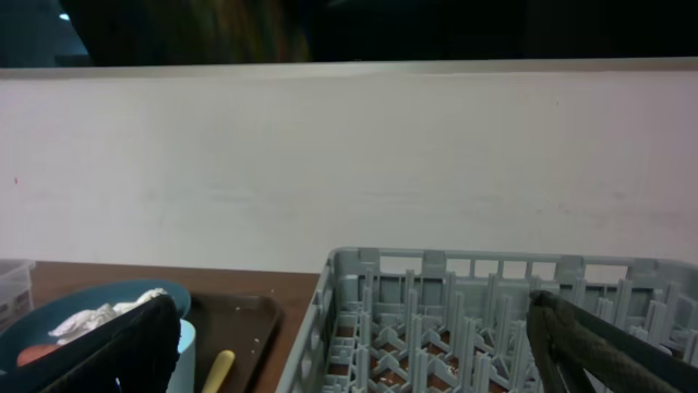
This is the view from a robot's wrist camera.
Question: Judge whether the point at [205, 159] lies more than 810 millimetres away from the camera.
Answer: nope

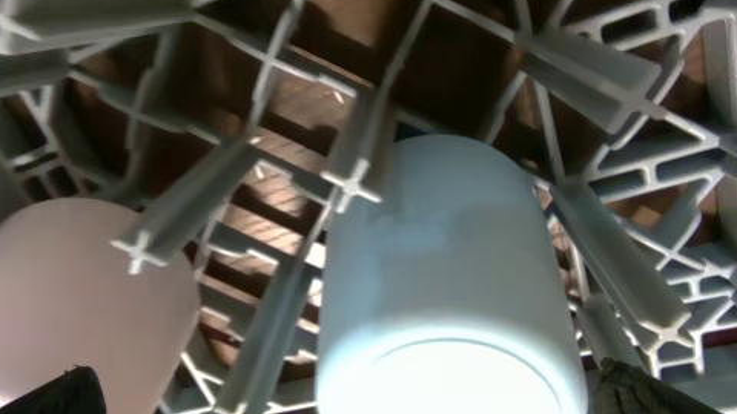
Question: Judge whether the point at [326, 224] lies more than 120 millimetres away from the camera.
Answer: yep

